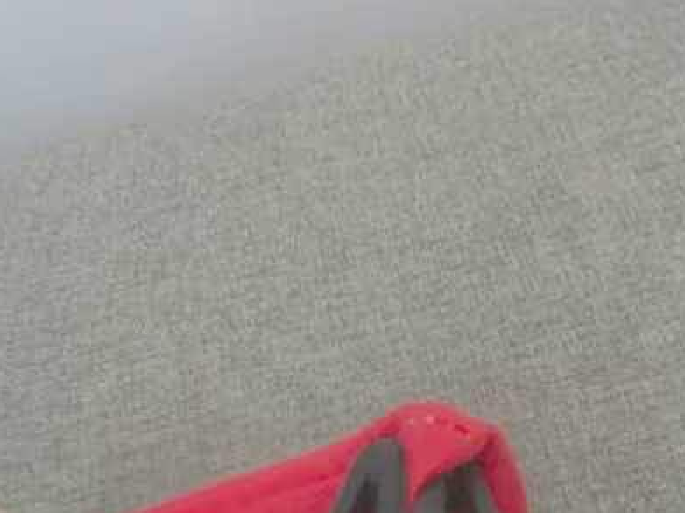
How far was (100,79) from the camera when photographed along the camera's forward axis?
1.268 ft

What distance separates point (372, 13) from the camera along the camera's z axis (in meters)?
0.379

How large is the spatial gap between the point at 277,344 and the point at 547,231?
0.062 meters

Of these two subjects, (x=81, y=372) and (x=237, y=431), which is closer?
(x=237, y=431)

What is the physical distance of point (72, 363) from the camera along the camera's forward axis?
0.638 feet

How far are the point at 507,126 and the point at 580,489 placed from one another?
0.318 ft

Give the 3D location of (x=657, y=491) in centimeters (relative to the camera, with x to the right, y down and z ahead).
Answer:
(5.5, 4.0, 14.0)

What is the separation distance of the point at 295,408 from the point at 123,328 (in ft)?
0.161

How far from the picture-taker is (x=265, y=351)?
182mm

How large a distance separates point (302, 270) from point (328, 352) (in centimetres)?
2.4

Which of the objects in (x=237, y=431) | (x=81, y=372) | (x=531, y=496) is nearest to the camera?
(x=531, y=496)

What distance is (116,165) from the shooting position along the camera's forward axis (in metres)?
0.239

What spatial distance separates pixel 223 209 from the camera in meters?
0.216

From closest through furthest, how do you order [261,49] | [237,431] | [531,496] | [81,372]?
[531,496] < [237,431] < [81,372] < [261,49]

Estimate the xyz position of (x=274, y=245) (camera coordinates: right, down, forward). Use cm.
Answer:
(-1.5, -0.2, 20.3)

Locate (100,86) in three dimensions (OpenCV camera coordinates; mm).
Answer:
(-98, -67, 389)

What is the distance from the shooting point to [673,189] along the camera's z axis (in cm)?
18.3

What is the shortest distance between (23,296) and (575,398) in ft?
0.433

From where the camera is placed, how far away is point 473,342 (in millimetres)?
170

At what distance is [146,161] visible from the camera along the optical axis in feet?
0.775

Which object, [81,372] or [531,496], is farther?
[81,372]

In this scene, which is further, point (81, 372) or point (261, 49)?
point (261, 49)

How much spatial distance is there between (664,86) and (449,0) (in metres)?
0.185
